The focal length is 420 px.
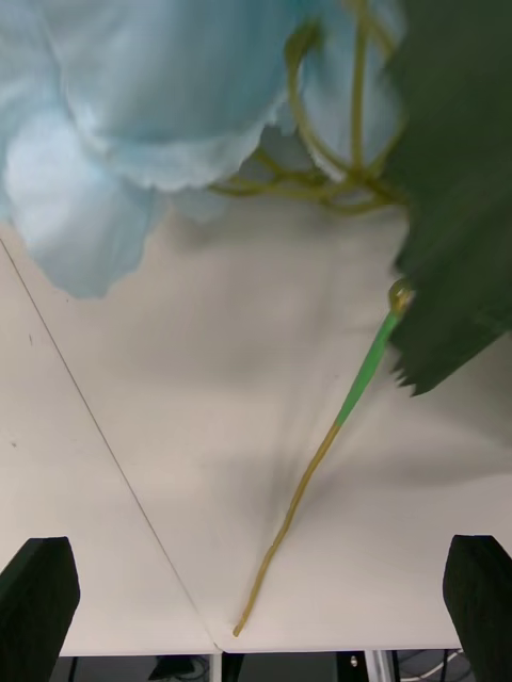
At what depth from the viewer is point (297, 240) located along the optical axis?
12.5cm

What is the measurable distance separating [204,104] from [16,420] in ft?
0.512

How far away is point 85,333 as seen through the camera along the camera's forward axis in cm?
14.8

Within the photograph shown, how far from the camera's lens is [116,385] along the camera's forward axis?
15.7 centimetres

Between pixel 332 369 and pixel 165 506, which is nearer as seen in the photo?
pixel 332 369

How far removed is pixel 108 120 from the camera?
6.5 cm

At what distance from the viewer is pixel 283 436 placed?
0.158 metres

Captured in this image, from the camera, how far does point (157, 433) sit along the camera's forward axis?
165 millimetres

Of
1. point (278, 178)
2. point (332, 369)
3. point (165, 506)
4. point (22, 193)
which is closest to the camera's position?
point (22, 193)

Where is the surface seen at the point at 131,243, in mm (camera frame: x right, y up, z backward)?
(-23, 19, -82)

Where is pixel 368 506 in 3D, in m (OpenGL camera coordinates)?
(0.048, -0.067, -0.169)

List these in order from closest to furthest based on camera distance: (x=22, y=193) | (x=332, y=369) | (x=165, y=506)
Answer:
(x=22, y=193) → (x=332, y=369) → (x=165, y=506)

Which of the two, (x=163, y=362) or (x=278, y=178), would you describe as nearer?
(x=278, y=178)

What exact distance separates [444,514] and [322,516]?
4.8cm

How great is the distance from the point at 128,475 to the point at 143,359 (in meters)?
0.059

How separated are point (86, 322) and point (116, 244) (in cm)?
7.5

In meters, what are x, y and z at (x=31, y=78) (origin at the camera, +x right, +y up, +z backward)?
(-0.033, 0.040, -0.063)

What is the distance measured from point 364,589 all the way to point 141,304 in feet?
0.539

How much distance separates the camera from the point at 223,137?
2.68 inches

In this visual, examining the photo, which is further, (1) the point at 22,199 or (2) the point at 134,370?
(2) the point at 134,370

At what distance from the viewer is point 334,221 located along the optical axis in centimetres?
12.1

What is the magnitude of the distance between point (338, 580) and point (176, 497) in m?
0.085

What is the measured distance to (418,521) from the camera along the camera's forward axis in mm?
169
